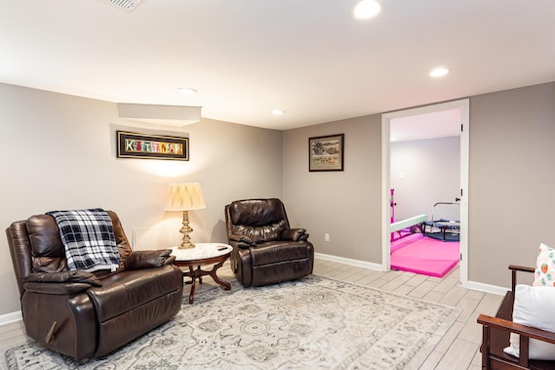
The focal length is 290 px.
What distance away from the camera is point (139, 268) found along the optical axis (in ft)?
8.70

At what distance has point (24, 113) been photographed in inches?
112

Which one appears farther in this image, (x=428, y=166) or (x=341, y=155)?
(x=428, y=166)

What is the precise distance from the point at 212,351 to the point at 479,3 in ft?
9.24

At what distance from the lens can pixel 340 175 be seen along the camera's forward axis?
4638mm

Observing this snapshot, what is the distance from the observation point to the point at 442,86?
3.02m

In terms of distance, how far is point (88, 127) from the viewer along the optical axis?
3.22 m

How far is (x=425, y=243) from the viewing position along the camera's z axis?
5.88 meters

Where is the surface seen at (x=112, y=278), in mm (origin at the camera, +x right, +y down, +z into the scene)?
(-1371, 781, 2387)

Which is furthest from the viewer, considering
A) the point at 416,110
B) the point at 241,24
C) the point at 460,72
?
the point at 416,110

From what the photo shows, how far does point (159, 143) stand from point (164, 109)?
480mm

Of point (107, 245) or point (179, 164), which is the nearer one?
point (107, 245)

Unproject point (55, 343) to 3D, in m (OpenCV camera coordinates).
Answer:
(-1.60, 1.14, 2.05)

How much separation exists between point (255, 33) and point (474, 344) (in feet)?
9.23

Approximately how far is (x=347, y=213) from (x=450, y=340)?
2.42 m

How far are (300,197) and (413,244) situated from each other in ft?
8.54

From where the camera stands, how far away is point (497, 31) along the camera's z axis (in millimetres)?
1911

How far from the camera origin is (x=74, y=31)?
186cm

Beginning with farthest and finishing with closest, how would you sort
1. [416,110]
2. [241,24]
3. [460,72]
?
[416,110], [460,72], [241,24]

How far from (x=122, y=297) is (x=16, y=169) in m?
1.78

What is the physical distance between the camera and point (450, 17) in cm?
174

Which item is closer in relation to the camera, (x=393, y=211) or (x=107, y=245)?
(x=107, y=245)

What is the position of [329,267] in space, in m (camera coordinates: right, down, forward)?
(0.79, 1.26, 4.39)
